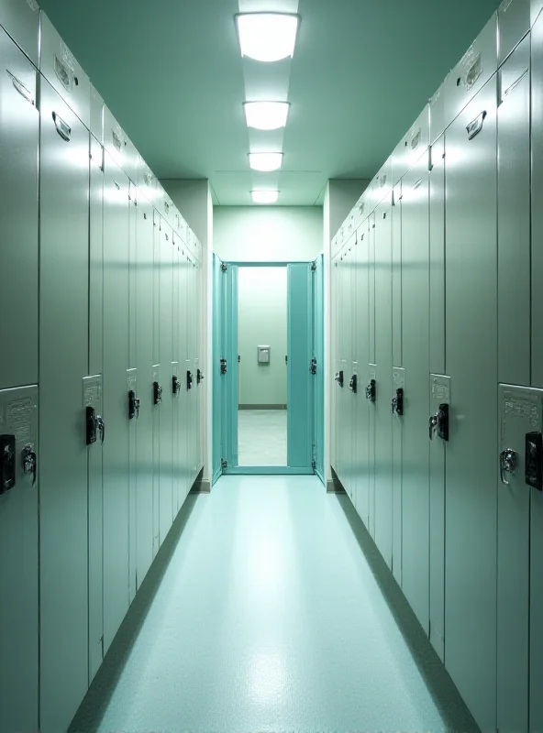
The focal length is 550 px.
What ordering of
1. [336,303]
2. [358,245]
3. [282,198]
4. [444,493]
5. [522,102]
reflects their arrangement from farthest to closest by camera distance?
[282,198]
[336,303]
[358,245]
[444,493]
[522,102]

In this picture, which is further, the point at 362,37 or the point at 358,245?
the point at 358,245

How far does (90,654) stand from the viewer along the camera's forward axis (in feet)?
6.55

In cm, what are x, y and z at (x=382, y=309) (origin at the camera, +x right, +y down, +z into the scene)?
(64, -33, 317)

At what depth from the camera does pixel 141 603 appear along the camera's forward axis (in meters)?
3.17

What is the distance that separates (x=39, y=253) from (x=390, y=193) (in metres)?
2.00

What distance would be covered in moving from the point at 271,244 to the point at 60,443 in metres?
5.23

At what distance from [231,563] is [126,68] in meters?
3.33

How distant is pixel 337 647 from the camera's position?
2.71 m

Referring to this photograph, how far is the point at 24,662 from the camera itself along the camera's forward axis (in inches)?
56.9

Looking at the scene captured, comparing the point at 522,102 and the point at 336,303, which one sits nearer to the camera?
the point at 522,102

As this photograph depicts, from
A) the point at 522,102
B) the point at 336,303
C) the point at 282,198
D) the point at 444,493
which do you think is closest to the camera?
the point at 522,102

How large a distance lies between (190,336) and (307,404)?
2106 mm

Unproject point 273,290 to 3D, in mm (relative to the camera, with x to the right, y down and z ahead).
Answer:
(49, -1627, 11828)

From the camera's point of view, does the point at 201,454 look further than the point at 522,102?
Yes

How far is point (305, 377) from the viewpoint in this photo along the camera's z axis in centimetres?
643

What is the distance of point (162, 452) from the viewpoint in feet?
11.4

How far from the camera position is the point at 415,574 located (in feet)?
8.21

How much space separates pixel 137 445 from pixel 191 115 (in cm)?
272

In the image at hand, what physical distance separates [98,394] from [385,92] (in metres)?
3.02

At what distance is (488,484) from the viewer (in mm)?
1711

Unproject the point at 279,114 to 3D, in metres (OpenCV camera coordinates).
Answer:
(0.06, -1.92, 4.18)

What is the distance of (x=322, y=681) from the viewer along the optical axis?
7.95ft
